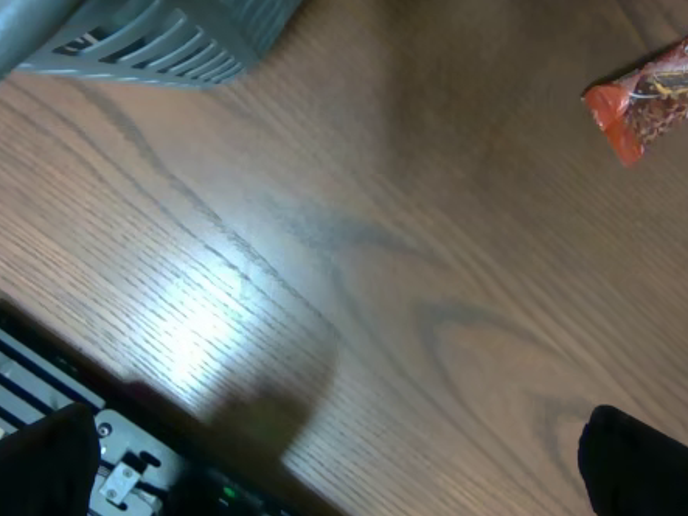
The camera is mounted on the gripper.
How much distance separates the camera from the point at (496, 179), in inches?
12.9 inches.
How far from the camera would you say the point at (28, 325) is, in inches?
13.6 inches.
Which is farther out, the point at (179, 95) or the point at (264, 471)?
The point at (264, 471).
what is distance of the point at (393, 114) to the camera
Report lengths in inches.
12.6 inches.
